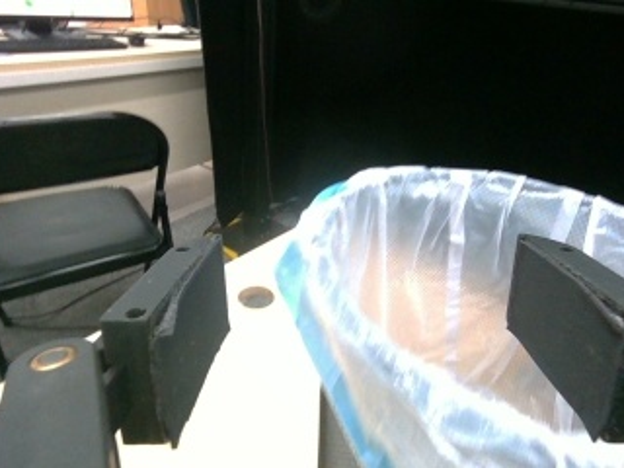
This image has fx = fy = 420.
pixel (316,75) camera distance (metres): 1.600
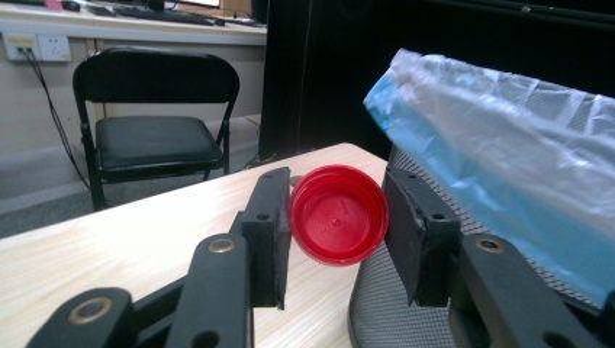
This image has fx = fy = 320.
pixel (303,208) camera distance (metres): 0.098
